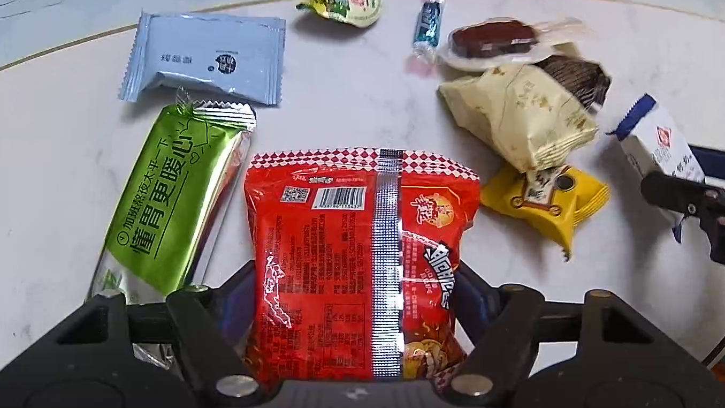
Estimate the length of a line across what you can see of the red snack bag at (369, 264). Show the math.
True span ≈ 7.0 cm
Endpoints: (256, 266), (457, 263)
Span in pixels = √((457 − 256)² + (266 − 263)²) = 201 px
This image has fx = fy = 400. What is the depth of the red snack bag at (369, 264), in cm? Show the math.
Depth = focal length × true span ÷ span in pixels = 400 × 7.0 ÷ 201 = 13.9 cm
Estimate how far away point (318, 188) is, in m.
0.148
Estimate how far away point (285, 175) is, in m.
0.154
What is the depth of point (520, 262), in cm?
18.6
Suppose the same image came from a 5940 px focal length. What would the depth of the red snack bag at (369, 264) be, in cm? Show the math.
Depth = focal length × true span ÷ span in pixels = 5940 × 7.0 ÷ 201 = 206.9 cm
